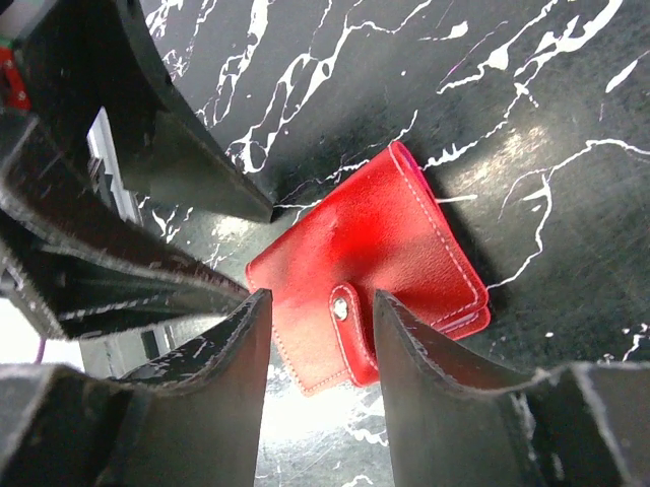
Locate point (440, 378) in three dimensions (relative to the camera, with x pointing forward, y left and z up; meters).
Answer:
(0.067, -0.019, -0.022)

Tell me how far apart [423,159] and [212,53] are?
0.165 metres

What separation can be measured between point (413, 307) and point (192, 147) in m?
0.118

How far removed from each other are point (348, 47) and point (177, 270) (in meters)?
0.127

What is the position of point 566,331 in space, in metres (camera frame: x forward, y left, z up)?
(0.134, -0.080, -0.028)

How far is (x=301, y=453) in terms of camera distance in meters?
0.213

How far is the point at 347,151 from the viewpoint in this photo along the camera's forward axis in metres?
0.187

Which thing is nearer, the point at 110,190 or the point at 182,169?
the point at 182,169

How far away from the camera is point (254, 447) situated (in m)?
0.109

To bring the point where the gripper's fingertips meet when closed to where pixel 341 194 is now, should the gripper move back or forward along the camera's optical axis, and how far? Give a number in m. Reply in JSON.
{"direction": "forward", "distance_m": 0.022}

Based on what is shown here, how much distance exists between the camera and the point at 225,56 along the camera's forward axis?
241mm

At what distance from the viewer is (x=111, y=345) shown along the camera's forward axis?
34.6 centimetres

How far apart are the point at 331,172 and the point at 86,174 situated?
0.345 feet

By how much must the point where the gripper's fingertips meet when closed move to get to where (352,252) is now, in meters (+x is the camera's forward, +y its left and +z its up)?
(0.019, -0.012, 0.018)

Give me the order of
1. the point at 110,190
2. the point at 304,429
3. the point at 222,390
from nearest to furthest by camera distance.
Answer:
the point at 222,390 < the point at 304,429 < the point at 110,190

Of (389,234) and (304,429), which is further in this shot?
(304,429)

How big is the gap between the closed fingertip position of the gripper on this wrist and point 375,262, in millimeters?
28

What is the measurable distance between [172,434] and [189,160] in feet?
0.496

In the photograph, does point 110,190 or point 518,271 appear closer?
point 518,271

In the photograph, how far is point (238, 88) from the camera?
234 mm

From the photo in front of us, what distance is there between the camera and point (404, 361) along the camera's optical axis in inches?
3.61

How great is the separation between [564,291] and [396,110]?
3.82 inches

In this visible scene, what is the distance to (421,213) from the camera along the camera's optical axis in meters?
0.149

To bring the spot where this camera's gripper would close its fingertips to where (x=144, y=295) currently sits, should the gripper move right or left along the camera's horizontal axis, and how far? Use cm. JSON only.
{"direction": "left", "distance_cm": 7.0}

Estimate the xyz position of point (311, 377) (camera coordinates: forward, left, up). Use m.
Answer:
(0.187, 0.008, -0.061)

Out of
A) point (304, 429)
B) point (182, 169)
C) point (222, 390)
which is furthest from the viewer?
point (304, 429)

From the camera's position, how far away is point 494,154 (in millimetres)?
146
